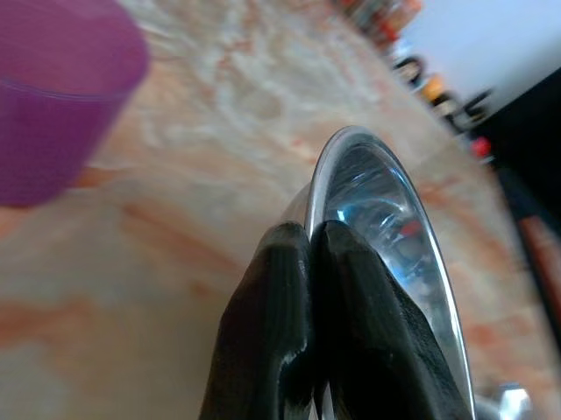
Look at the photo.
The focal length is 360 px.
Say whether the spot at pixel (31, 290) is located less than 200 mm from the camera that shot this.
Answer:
yep
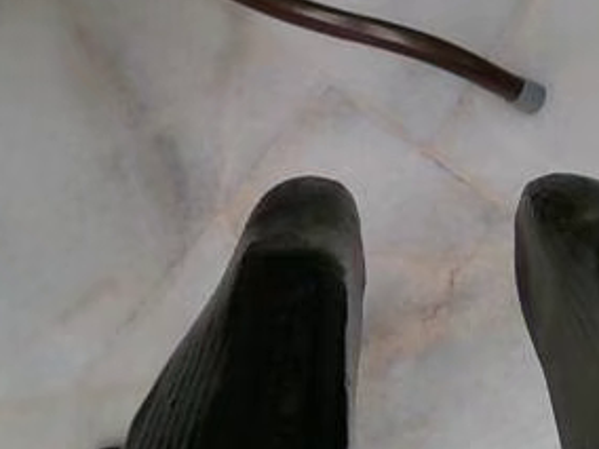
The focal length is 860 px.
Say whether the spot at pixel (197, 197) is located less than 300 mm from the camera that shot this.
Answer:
nope
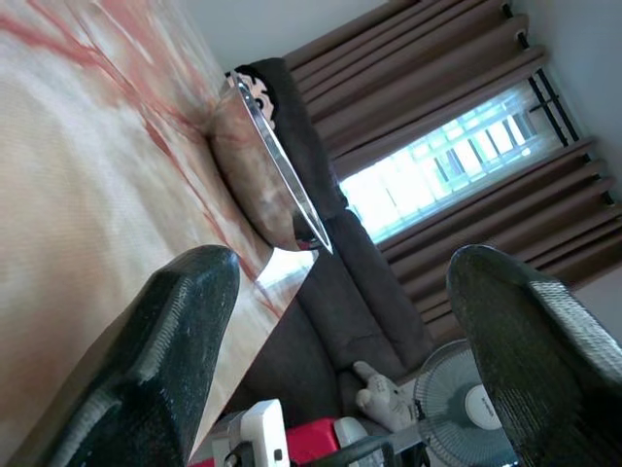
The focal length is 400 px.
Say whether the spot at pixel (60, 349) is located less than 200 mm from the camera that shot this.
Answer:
yep
